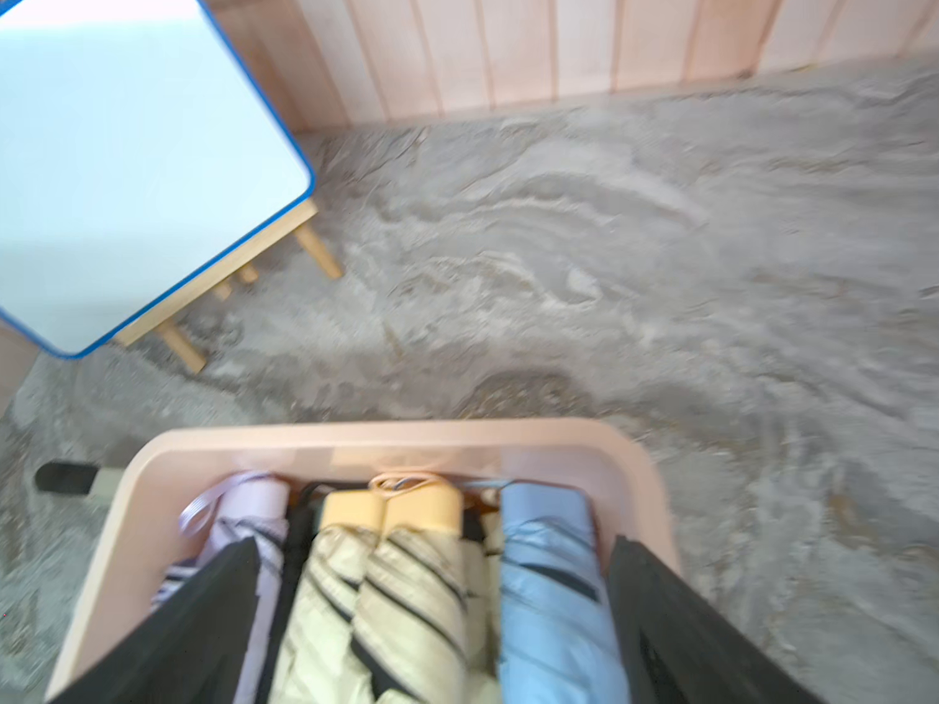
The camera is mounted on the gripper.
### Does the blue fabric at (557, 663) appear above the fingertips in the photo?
No.

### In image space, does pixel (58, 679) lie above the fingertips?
No.

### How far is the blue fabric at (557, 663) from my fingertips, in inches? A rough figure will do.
About 6 in.

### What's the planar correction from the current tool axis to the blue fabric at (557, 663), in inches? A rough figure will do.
2 in right; 5 in down.

